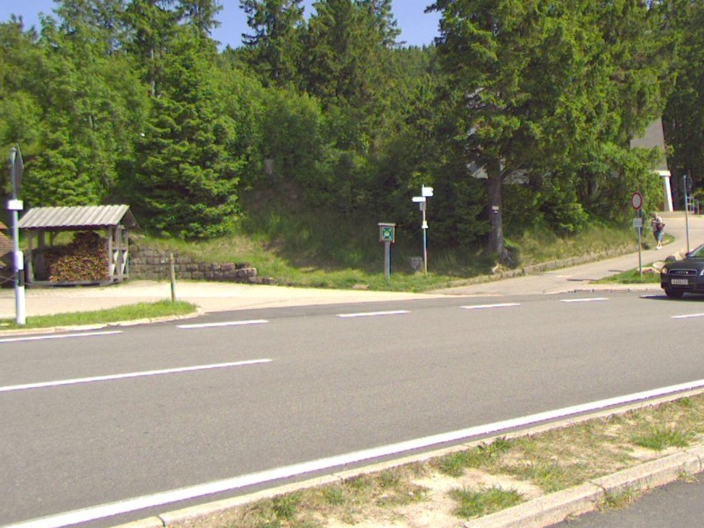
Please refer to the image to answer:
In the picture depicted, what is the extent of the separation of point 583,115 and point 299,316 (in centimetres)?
1663

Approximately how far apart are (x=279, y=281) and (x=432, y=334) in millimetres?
16601

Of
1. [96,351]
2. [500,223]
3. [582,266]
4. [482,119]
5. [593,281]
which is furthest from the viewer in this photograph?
[500,223]

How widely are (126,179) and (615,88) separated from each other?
20928 mm

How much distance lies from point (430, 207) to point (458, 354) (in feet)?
65.9

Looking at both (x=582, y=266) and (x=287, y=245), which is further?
(x=287, y=245)

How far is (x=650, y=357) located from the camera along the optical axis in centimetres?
804

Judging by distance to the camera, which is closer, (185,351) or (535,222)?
(185,351)

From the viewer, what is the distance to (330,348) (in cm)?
849

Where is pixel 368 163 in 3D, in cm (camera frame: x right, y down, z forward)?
(75, -444, 3254)

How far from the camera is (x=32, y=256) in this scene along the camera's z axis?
26812 millimetres

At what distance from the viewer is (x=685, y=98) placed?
206 feet

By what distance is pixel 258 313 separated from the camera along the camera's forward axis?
1217cm

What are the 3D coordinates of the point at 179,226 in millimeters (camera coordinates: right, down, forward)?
(-7071, -1492, 29412)

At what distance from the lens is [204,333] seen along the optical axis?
9786mm

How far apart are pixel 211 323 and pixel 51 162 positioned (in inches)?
863

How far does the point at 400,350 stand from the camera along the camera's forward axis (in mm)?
8353

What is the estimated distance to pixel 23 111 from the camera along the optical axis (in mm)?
37938

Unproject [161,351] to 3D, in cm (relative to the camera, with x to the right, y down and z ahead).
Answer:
(-220, 97, 837)

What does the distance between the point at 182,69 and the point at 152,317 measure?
20851mm

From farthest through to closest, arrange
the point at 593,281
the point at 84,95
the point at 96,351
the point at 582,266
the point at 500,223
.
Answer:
the point at 84,95 > the point at 500,223 > the point at 582,266 > the point at 593,281 > the point at 96,351

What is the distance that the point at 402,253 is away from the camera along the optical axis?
26.7m

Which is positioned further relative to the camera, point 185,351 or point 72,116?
point 72,116
